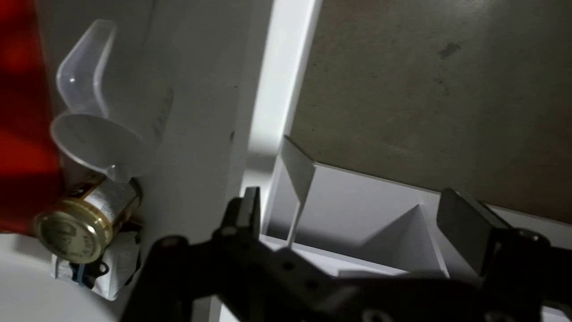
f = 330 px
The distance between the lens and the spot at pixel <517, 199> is 120.2 centimetres.
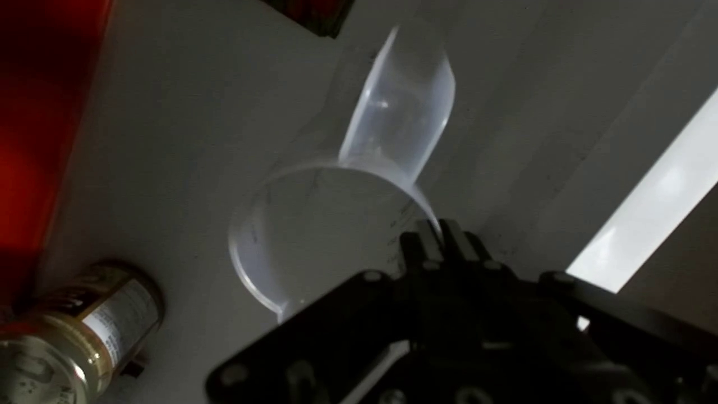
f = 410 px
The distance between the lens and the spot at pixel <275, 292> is 18.7 centimetres.
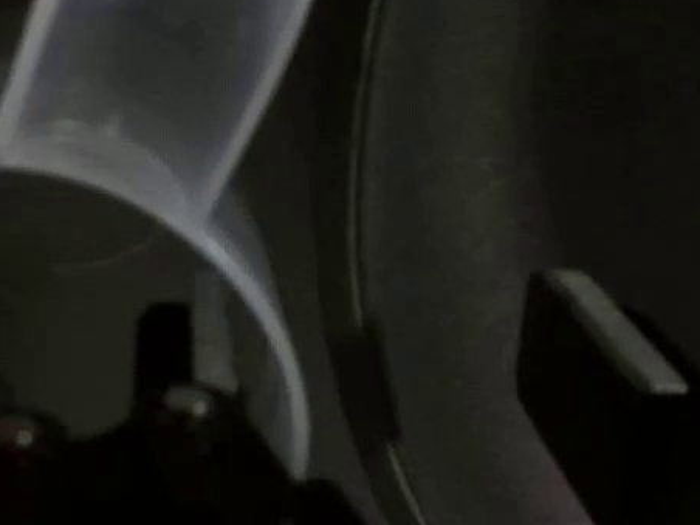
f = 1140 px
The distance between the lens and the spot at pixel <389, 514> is 17.7 centimetres.
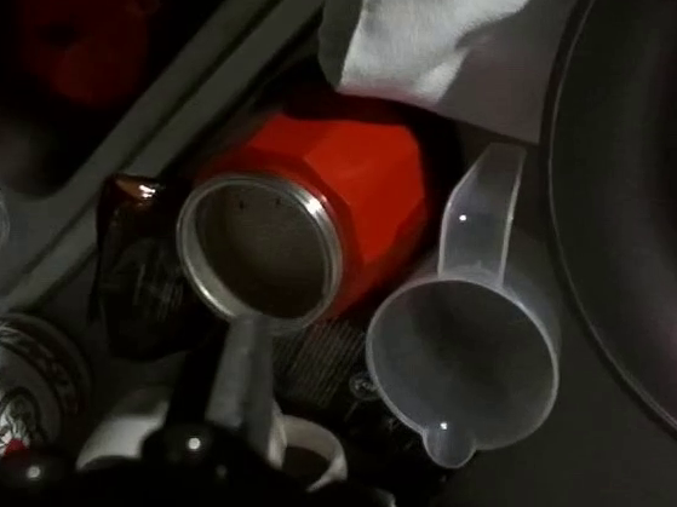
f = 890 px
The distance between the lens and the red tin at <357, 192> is 34.4 centimetres.
